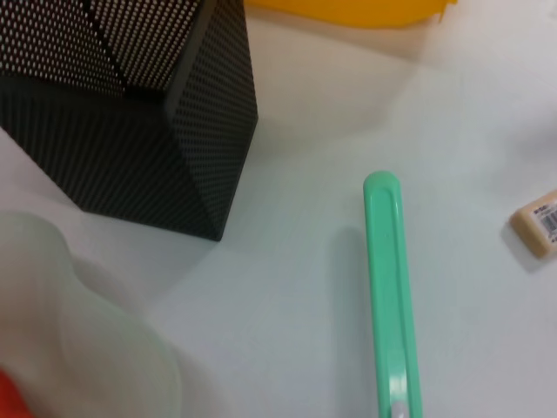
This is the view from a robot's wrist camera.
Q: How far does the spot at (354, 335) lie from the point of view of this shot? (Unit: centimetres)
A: 22.8 cm.
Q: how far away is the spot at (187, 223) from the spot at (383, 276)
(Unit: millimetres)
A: 87 mm.
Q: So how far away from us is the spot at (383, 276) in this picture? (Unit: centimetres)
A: 20.6 cm.
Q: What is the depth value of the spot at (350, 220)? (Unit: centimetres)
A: 24.8 cm.
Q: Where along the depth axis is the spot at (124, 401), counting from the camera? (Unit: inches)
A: 7.5 in.
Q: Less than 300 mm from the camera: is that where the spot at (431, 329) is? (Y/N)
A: Y.
